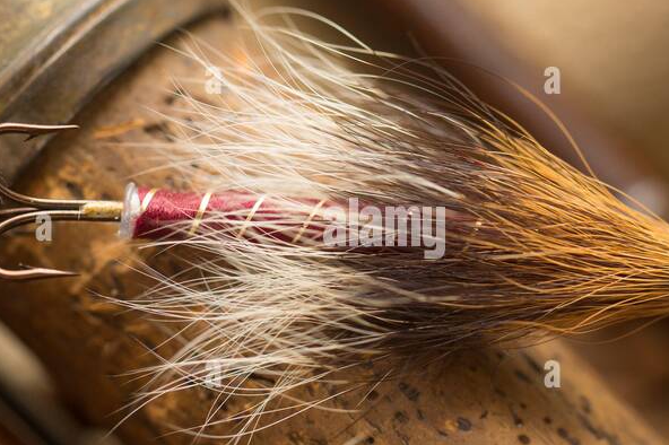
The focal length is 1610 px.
The fishing fly is at a depth of 10.5 cm.
The scene depth at the treble hook is 10.4 cm.
The range from the camera to pixel x=420, y=289 is 10.5 cm.
